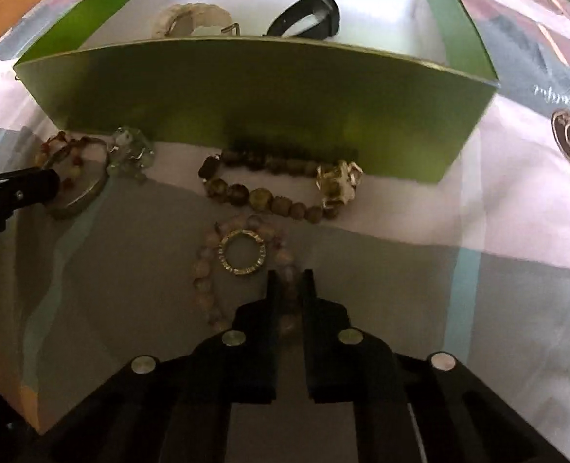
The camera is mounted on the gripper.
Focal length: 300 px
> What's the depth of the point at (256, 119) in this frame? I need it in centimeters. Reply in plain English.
Looking through the camera, the point at (256, 119) is about 13 centimeters away.
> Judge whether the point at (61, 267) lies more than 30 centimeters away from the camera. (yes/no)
no
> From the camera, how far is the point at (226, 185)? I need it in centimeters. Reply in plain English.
The point at (226, 185) sits 15 centimeters from the camera.
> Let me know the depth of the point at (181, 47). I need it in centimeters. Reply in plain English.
The point at (181, 47) lies at roughly 10 centimeters from the camera.
